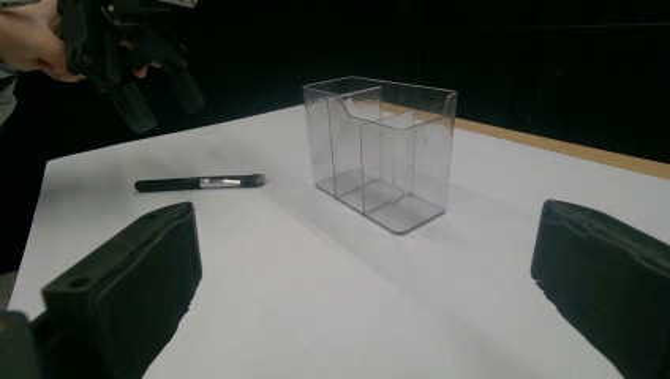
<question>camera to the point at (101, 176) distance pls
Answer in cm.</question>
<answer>42.2 cm</answer>
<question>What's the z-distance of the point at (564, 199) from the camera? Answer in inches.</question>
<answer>11.7 in</answer>
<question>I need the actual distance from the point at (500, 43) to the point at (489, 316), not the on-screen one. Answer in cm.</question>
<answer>126.7 cm</answer>
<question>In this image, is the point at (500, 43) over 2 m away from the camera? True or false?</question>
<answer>false</answer>
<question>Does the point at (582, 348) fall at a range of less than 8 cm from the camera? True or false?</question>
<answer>false</answer>
